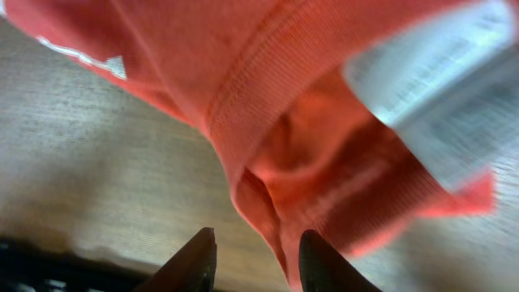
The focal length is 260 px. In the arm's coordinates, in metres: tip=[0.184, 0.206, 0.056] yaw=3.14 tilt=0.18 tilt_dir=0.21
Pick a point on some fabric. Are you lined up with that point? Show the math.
Fabric: at (294, 159)
Spot straight below the gripper: (276, 163)
Offset right in the image ≈ 0.010 m
Offset up in the image ≈ 0.001 m
Image right, in the arm's axes = (cos(yaw), sin(yaw)) = (cos(3.14), sin(3.14)) = (-1.000, 0.002)
Image up, in the arm's axes = (-sin(yaw), cos(yaw)) = (-0.002, -1.000)
Move = offset right * image right + offset up * image up = 0.010 * (-1.000, 0.002) + 0.001 * (-0.002, -1.000) = (-0.010, -0.001) m
New position = tip + move = (0.184, 0.206) + (-0.010, -0.001) = (0.174, 0.205) m
Length of the move = sqrt((-0.010)^2 + (-0.001)^2) = 0.010 m
Lined up (within 0.02 m)? 0.010 < 0.02, so yes
